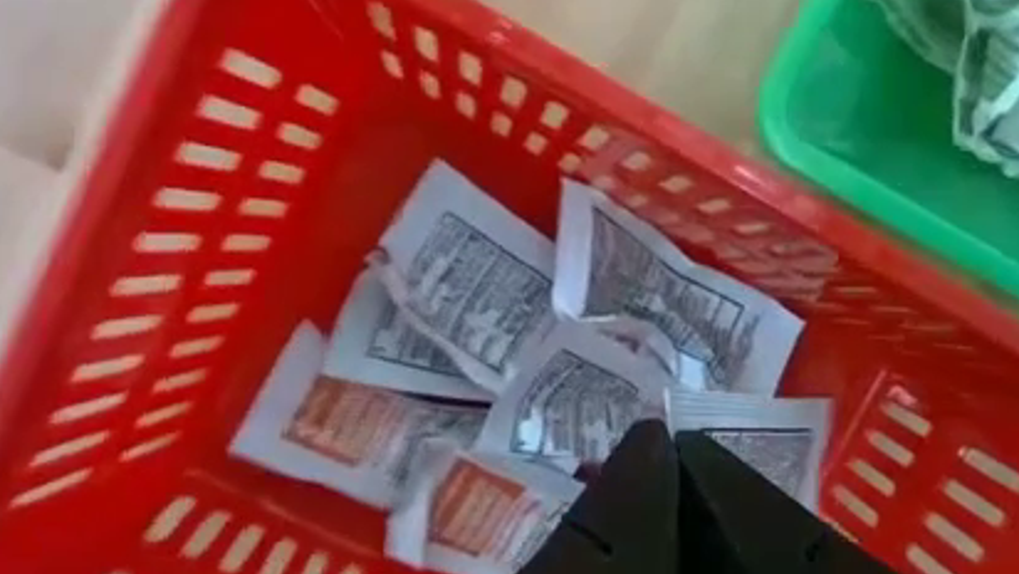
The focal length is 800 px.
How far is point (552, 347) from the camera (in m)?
0.15
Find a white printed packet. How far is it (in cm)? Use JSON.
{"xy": [626, 275], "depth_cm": 15.4}
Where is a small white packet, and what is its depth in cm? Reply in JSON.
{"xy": [461, 256], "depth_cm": 14.9}
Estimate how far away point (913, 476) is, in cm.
15.7
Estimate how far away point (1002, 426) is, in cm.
14.3
